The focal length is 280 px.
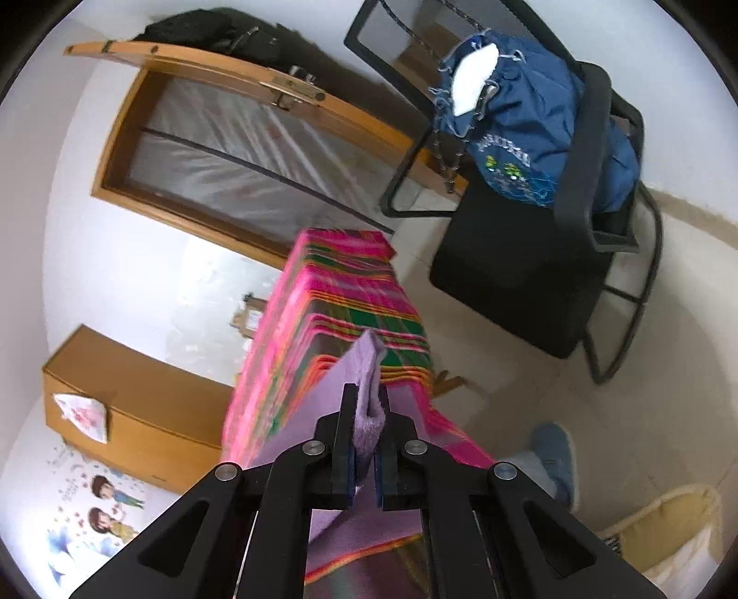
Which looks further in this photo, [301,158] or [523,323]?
[301,158]

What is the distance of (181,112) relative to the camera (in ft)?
3.778

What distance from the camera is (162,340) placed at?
5.098ft

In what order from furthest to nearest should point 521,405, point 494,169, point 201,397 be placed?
point 201,397 > point 521,405 > point 494,169

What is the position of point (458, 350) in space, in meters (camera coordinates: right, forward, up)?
(0.385, 1.170, -0.149)

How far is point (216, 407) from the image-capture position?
1.595 metres

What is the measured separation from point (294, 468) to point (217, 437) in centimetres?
172.8

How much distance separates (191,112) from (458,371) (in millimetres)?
2119

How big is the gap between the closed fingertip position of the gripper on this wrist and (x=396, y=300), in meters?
0.326

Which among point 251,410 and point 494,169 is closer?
point 494,169

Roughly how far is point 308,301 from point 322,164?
5.108ft

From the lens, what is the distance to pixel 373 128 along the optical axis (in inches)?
25.93

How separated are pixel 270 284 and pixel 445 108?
1.399 m

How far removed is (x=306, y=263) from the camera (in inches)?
18.98

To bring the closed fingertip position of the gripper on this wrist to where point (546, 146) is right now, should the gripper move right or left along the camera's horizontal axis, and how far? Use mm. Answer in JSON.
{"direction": "right", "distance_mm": 230}

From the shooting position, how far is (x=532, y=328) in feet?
1.426

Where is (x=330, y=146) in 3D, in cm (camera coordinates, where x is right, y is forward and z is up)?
(-23.5, 154.8, 106.0)

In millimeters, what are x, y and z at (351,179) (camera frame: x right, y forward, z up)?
(-108, 1682, 875)

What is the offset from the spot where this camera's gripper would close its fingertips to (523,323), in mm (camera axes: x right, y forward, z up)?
(273, 320, 24)

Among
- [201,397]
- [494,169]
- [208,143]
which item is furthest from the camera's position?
[201,397]

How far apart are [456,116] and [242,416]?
753mm

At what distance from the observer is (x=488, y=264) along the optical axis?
52.0 centimetres

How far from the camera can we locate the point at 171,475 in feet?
4.088

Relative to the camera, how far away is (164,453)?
1209 mm

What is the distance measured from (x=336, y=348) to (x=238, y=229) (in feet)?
5.258

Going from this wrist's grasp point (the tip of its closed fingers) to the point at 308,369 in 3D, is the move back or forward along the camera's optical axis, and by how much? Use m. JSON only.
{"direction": "forward", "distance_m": 0.146}

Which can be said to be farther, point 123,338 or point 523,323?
point 123,338
